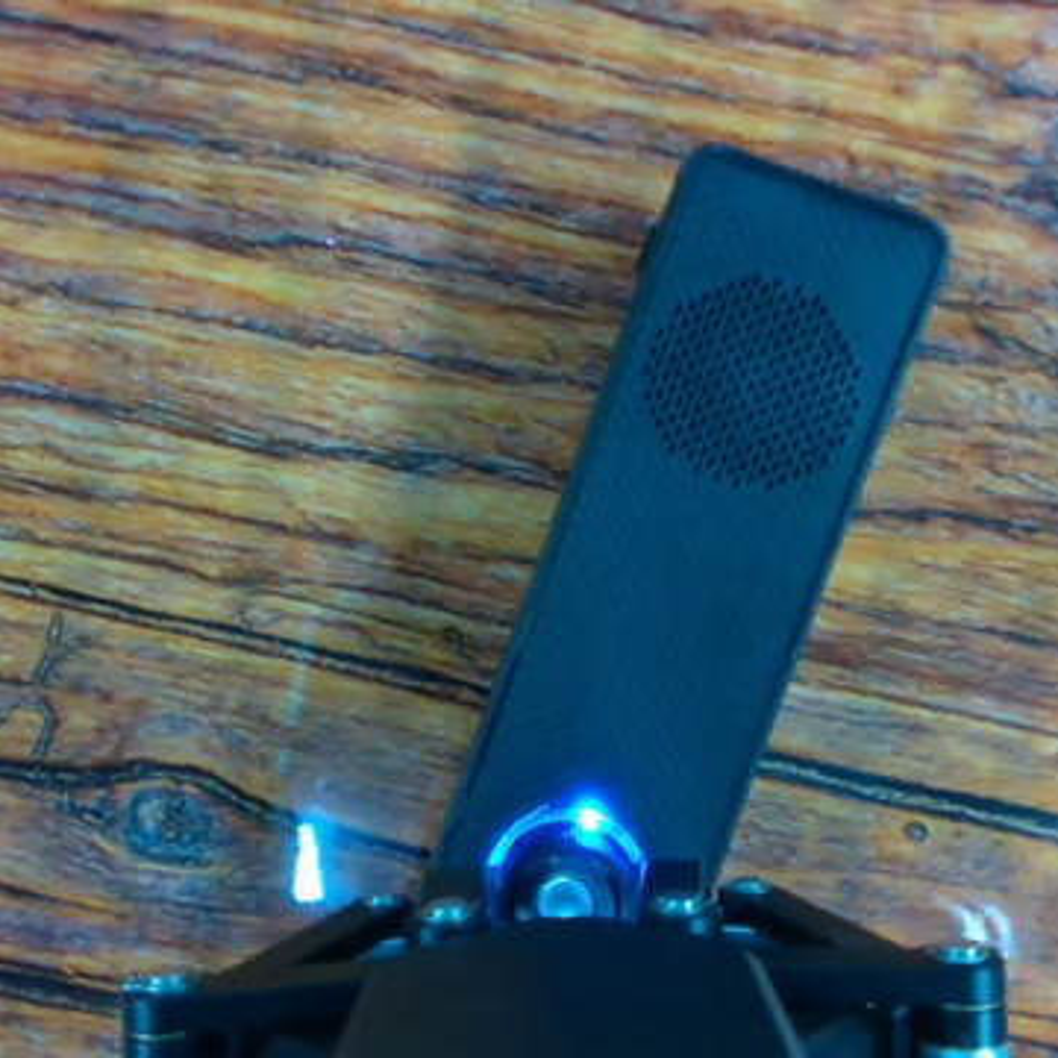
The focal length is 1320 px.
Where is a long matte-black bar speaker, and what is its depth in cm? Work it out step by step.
Location: (792, 265)
Edges: (602, 806), (820, 182)
Size in pixels = sqrt((820 - 602)**2 + (806 - 182)**2) = 661 px
Physical size ~ 14.0 cm
Depth = focal length * physical size / size in pixels = 1320 * 14.0 / 661 = 28.0 cm
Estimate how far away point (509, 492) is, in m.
0.34
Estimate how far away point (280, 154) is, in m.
0.32
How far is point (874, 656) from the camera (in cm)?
34.7
